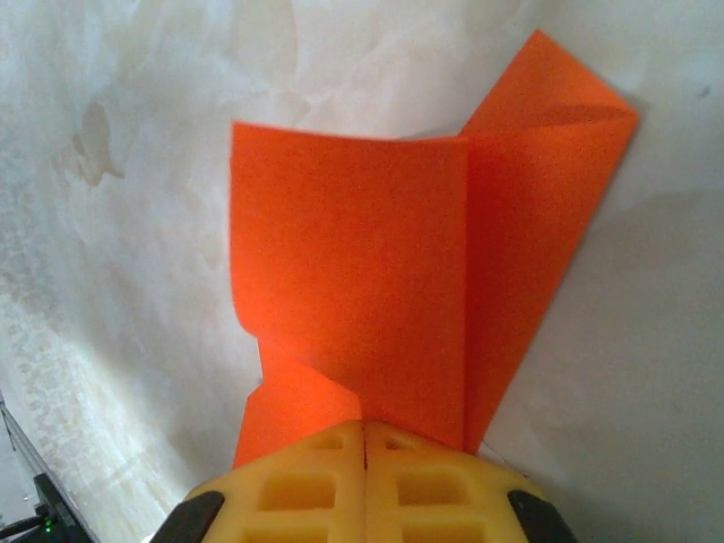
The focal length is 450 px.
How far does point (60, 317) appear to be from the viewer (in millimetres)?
256

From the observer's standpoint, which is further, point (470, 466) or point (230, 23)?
point (230, 23)

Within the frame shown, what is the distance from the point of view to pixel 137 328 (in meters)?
0.17

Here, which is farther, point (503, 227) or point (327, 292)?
point (327, 292)

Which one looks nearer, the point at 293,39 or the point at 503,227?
the point at 503,227

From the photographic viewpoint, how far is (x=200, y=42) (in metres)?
0.10

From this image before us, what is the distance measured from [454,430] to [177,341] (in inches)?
4.24

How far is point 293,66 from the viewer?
83 millimetres

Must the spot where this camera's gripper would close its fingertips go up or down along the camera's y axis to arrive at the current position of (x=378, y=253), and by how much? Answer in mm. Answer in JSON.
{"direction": "up", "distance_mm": 39}

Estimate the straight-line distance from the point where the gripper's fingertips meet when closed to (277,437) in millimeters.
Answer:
31

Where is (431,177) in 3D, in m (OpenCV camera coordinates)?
(0.010, -0.014, 0.064)

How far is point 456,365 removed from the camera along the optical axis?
0.234 ft

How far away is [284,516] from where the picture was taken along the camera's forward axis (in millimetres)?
59

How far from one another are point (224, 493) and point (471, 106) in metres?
0.07

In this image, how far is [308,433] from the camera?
10.4 centimetres

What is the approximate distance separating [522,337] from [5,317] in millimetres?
480

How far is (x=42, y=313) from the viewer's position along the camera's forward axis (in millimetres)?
288

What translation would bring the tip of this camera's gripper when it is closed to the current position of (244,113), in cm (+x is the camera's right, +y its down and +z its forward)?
(-2.6, -7.0, 0.3)

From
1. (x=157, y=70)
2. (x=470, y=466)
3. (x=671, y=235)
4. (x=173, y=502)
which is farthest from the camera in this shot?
(x=173, y=502)

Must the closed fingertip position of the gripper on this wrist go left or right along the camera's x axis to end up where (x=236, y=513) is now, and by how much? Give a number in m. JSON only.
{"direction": "left", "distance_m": 0.017}

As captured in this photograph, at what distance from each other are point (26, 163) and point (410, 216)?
0.24 meters

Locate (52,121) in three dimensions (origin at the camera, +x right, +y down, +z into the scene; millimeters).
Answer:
(-129, -64, 183)

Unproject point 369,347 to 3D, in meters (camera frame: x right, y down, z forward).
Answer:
(0.001, 0.013, 0.081)

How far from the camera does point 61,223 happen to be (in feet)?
0.69

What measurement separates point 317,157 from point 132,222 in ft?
0.34

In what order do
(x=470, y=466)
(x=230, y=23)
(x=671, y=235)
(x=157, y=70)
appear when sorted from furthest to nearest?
(x=157, y=70) → (x=230, y=23) → (x=470, y=466) → (x=671, y=235)

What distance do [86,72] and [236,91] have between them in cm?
8.8
